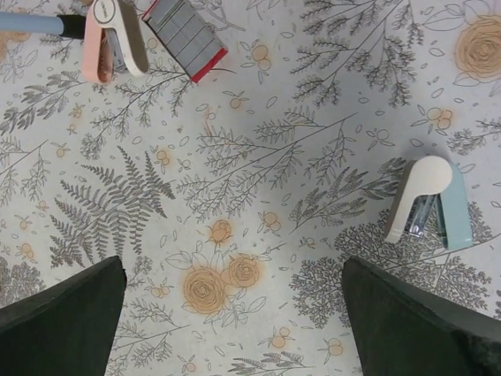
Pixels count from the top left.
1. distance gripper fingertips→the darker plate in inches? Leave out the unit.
darker plate not found
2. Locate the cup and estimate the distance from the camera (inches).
not in this picture
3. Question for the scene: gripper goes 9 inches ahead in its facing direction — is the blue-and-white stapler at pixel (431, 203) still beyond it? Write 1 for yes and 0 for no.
0
